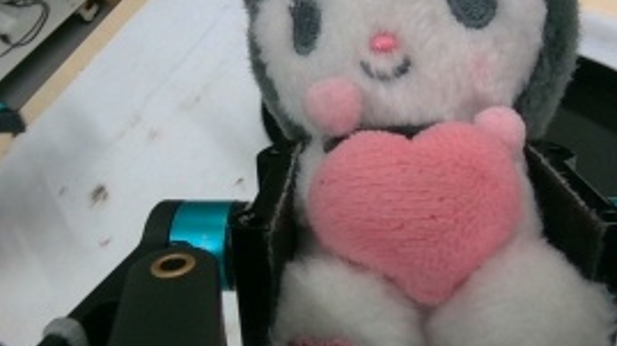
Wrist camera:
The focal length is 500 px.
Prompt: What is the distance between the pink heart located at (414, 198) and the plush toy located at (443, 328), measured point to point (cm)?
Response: Approx. 1.9 centimeters

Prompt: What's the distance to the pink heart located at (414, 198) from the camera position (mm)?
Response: Approx. 72 millimeters

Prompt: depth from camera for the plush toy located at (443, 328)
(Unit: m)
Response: Approx. 0.072 meters

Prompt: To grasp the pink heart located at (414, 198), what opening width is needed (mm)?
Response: Approx. 28 millimeters

